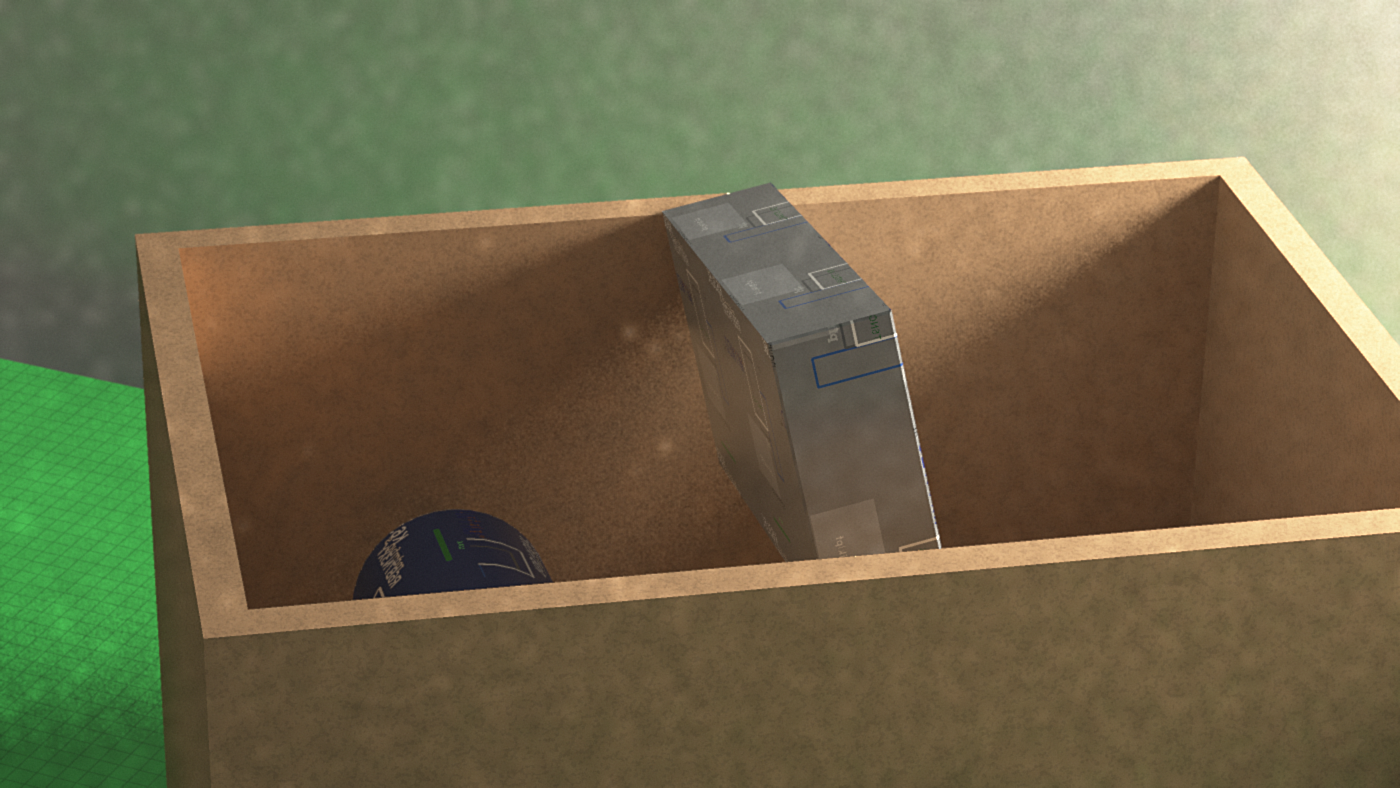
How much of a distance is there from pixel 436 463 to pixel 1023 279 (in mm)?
210

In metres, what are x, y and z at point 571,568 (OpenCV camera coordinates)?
(-0.045, 0.060, 1.314)

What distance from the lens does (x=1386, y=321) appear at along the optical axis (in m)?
1.462

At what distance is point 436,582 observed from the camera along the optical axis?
1184mm

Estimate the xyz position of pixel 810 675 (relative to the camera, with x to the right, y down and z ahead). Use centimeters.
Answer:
(3.1, 7.8, 105.7)

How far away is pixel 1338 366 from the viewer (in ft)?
3.926

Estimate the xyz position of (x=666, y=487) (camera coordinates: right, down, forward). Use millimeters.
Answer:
(-12, 32, 1307)

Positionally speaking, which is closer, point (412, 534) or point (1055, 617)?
point (1055, 617)

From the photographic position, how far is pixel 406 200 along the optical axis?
1.615 meters

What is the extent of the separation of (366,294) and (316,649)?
251mm

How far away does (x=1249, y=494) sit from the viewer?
1291 mm

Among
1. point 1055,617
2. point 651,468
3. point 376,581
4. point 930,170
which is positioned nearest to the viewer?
point 1055,617

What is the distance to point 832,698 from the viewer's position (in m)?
1.062

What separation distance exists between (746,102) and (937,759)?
506mm

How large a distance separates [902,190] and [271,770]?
1.151 ft

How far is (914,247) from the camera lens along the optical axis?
4.213 ft

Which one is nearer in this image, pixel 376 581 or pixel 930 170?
pixel 376 581

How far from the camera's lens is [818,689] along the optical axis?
106.0cm

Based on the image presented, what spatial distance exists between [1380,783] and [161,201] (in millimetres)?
731

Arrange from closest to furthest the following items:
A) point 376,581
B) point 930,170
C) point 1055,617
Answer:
1. point 1055,617
2. point 376,581
3. point 930,170

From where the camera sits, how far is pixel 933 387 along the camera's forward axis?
131.0 centimetres

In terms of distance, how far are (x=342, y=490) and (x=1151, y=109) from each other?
37.4 cm

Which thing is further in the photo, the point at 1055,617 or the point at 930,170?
the point at 930,170
